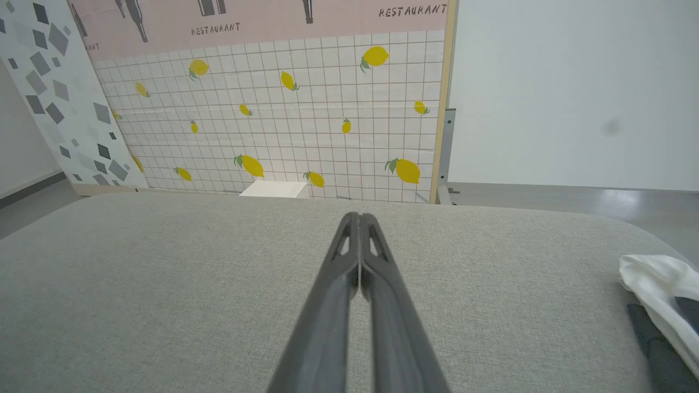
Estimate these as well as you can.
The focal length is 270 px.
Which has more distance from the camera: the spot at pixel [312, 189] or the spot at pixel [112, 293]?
the spot at pixel [312, 189]

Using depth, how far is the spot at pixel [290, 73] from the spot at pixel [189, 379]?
836 mm

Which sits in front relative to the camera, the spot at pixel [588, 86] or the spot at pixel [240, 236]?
the spot at pixel [240, 236]

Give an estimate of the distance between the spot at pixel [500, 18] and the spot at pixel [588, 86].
362 mm

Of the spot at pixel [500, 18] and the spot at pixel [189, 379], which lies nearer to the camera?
the spot at pixel [189, 379]

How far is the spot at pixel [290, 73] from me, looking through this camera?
850 mm

